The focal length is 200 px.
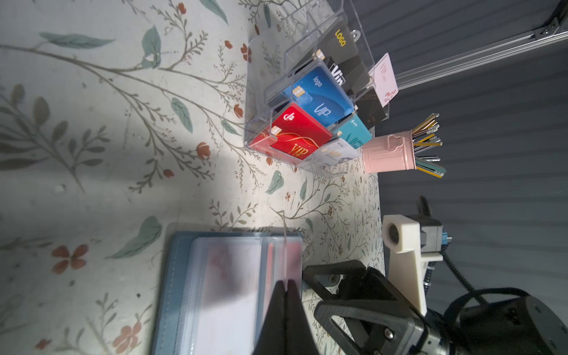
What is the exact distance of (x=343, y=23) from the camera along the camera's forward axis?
0.488 ft

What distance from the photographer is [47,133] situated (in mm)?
89

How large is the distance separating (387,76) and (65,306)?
0.33 m

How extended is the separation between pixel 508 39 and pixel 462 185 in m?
0.39

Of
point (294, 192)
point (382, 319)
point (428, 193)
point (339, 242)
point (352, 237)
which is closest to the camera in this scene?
point (382, 319)

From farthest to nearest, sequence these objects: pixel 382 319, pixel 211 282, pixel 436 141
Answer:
pixel 436 141, pixel 382 319, pixel 211 282

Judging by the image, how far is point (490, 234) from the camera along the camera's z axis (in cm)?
55.4

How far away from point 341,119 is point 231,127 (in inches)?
5.32

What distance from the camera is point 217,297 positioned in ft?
0.48

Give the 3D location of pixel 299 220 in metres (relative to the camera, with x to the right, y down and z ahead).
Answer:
(0.019, 0.051, 0.254)

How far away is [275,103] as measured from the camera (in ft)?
0.56

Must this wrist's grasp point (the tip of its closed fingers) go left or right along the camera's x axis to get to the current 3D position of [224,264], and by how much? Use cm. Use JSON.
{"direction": "left", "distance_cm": 4.6}

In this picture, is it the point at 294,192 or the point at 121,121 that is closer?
the point at 121,121

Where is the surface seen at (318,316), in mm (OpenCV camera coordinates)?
(31, 117, 180)

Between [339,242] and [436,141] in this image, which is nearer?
[339,242]

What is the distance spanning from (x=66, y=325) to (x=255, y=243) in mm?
119

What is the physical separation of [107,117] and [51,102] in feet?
0.06

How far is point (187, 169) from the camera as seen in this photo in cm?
14.0

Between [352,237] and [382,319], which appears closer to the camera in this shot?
[382,319]

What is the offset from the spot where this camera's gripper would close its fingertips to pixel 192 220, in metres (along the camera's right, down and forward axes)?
(-0.063, -0.023, 0.045)

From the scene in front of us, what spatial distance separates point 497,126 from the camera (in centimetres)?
56.3

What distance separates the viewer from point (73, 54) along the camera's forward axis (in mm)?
97

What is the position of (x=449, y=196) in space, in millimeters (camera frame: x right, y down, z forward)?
(508, 55, 611)

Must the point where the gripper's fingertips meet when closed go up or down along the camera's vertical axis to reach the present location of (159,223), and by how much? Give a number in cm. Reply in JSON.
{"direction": "up", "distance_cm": 2.4}

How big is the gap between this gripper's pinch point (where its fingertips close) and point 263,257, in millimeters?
104

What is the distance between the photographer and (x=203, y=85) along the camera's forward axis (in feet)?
0.51

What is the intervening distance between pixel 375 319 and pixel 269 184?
149 millimetres
